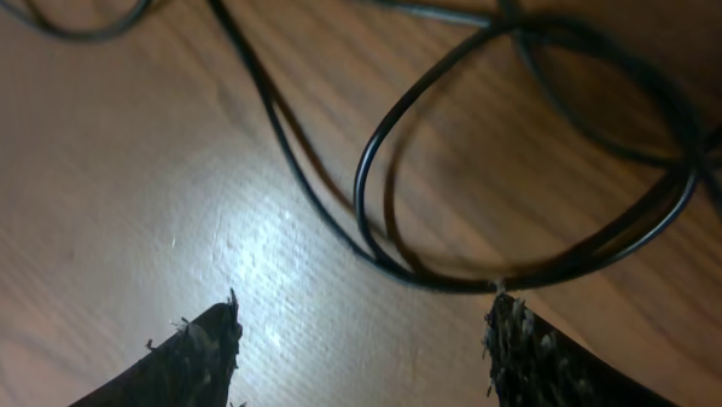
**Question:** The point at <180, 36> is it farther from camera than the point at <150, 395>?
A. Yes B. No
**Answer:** A

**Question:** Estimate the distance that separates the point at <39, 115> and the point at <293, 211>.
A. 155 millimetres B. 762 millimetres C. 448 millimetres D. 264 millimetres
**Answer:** A

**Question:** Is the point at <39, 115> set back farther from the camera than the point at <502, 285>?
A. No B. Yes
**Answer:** B

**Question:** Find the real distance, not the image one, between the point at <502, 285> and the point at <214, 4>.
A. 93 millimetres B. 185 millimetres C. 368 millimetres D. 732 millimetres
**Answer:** B

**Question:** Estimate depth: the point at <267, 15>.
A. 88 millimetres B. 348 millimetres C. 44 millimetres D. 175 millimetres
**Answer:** D

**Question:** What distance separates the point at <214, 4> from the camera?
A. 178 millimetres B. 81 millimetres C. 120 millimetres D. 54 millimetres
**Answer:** A

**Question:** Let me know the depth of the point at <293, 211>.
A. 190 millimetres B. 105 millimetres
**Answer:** A

